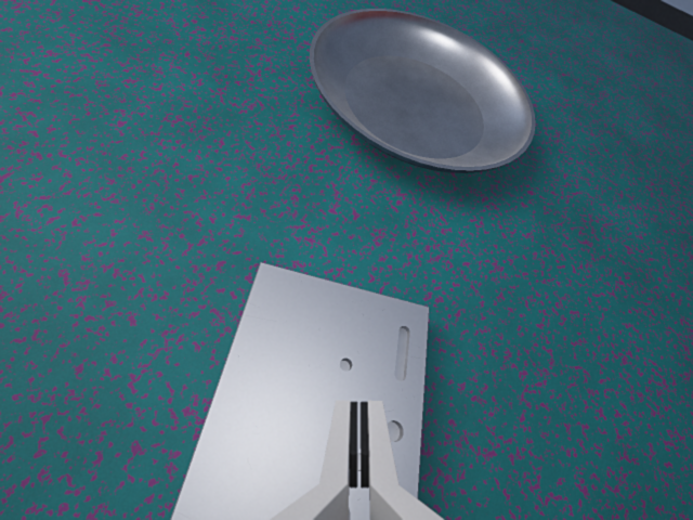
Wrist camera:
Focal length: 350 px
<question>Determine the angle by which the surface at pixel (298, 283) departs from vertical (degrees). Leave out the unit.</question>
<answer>90</answer>
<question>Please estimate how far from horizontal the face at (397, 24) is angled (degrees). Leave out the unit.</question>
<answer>46</answer>
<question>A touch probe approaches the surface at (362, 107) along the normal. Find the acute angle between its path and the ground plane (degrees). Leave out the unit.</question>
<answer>90</answer>
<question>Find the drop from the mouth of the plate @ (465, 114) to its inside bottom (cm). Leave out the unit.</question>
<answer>2</answer>
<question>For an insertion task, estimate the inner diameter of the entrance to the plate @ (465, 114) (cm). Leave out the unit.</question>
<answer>18</answer>
